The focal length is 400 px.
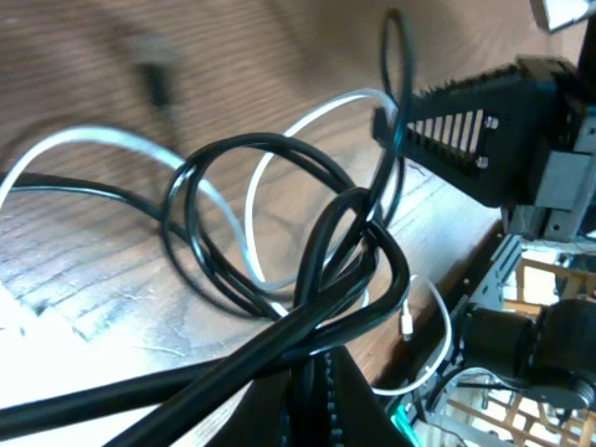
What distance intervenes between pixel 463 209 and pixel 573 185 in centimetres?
30.4

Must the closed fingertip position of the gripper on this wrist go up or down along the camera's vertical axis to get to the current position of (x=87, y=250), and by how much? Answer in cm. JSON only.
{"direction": "up", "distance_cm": 2.1}

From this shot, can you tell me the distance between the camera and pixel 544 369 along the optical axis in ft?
1.078

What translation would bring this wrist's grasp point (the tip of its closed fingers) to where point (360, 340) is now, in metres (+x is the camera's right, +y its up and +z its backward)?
(0.051, -0.067, -0.249)

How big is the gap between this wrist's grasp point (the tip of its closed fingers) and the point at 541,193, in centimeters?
14.3

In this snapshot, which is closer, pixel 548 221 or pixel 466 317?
pixel 548 221

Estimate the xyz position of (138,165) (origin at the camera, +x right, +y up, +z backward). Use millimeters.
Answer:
(-81, 29, -208)

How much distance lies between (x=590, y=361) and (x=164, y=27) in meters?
0.381

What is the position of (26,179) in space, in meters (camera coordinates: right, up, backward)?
(-0.116, 0.019, -0.175)

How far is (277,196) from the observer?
272 mm

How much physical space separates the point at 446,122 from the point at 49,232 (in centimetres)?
19.5

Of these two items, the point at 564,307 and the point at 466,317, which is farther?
the point at 466,317

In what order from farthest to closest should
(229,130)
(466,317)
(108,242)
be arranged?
(466,317)
(229,130)
(108,242)

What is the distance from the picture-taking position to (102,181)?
0.196 m

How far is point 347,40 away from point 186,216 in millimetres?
192

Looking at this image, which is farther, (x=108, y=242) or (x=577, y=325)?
(x=577, y=325)

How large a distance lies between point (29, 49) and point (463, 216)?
432 millimetres

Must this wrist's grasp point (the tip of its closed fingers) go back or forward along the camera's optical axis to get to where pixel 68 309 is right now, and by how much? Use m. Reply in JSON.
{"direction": "forward", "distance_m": 0.094}

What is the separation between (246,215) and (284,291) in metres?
0.061

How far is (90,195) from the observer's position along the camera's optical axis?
19.2 cm

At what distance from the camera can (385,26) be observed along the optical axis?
343 millimetres

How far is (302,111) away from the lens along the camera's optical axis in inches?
11.14

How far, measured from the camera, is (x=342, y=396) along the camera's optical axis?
67 millimetres

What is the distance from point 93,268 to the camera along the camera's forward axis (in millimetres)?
196

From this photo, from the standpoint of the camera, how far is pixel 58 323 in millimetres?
187

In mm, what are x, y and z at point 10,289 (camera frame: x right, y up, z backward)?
(-122, -28, -174)

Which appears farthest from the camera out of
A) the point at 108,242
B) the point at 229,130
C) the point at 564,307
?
the point at 564,307
